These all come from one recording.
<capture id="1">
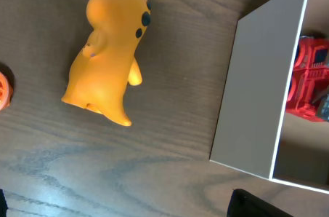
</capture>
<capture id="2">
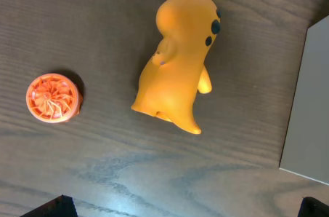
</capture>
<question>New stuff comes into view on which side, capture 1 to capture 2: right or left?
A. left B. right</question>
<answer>A.</answer>
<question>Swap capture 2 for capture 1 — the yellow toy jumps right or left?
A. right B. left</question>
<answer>B.</answer>
